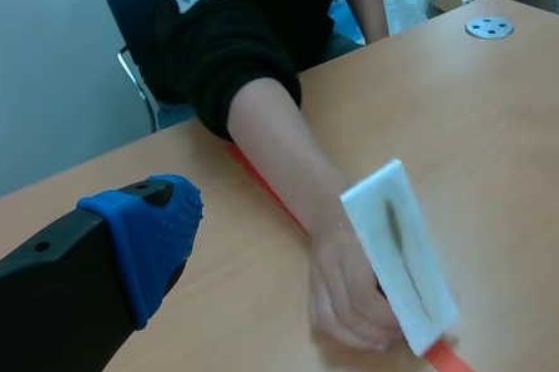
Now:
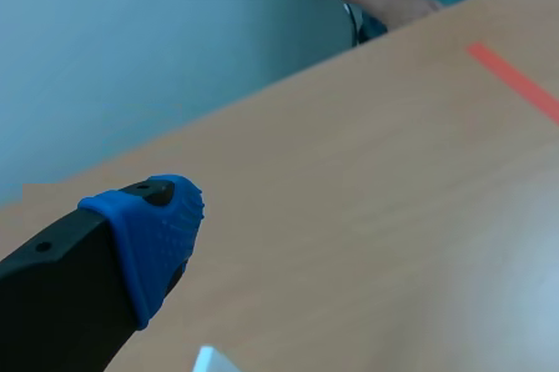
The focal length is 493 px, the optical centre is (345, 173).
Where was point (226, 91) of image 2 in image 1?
[4, 180]
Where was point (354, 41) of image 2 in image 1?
[152, 127]
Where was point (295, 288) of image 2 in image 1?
out of view
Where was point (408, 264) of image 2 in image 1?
[143, 354]
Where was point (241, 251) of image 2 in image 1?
out of view
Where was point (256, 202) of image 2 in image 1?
hidden
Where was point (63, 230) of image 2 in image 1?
on the gripper
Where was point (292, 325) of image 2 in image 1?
out of view
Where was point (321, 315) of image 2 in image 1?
out of view
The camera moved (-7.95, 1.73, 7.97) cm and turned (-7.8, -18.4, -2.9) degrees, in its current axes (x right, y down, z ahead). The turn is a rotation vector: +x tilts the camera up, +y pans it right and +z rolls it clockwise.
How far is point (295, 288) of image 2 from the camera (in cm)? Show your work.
Same point in image 1: out of view, so can't triangulate
Depth by eye ≈ 36.9 cm
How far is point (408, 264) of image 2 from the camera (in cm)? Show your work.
Same point in image 1: (143, 354)
Lens distortion: small
With the camera's turn undone = (143, 354) rotated by (7.8, 18.4, 2.9) degrees = (309, 265)
Parallax in x = 309 − 408 = -99 px
Pixels from centre = 309 − 345 = -36 px
Depth = (focal length × move right − pixels from centre × move ahead) ÷ parallax = (493 × (-7.95) − (-36) × 7.97) ÷ (-99) = (-3919.35 − (-286.92)) ÷ (-99) = -3632.43 ÷ (-99) = 36.7 cm
